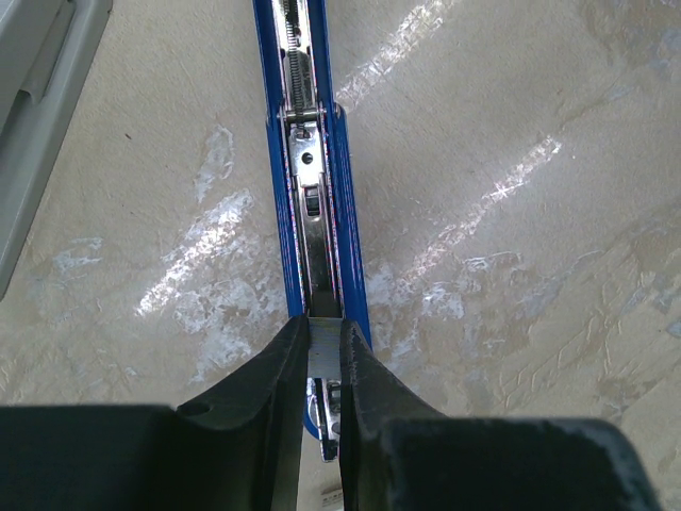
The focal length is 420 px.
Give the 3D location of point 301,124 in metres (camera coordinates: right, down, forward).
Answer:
(-0.016, -0.048, 0.147)

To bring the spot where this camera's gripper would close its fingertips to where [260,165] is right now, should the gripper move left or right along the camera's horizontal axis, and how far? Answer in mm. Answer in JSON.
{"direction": "left", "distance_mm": 29}

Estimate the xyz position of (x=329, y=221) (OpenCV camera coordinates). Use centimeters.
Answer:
(-0.6, -1.3, 15.0)

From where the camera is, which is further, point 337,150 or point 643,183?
point 643,183

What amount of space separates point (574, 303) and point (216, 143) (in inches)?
6.88

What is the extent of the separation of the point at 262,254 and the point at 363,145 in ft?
0.211

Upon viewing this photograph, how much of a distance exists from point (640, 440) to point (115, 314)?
26.2 centimetres

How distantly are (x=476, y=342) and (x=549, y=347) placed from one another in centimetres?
3.5

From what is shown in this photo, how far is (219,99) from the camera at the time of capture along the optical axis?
0.557 ft

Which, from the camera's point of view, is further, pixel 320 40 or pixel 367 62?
pixel 367 62

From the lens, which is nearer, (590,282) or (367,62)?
(367,62)

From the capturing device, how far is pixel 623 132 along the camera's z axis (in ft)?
0.574

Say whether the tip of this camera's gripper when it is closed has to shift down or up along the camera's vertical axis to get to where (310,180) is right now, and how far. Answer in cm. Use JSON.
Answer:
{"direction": "up", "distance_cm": 5.3}

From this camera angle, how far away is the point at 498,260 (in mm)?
186

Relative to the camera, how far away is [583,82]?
0.170 metres

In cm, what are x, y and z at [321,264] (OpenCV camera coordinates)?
(-0.9, 0.2, 15.2)

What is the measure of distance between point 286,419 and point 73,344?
0.518 ft

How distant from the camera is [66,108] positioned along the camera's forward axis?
165 mm

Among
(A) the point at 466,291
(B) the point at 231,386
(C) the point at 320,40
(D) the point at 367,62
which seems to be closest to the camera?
(B) the point at 231,386

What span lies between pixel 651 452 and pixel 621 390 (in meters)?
0.040

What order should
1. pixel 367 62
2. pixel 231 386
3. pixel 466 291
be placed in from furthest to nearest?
pixel 466 291
pixel 367 62
pixel 231 386

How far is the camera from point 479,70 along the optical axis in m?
0.169

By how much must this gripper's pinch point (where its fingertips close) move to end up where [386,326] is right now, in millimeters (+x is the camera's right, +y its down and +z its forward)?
(26, 7, 43)

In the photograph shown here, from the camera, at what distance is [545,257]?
0.609 ft

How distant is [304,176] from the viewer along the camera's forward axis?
0.149 metres

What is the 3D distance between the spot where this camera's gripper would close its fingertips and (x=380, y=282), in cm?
4.7

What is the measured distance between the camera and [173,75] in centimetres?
16.7
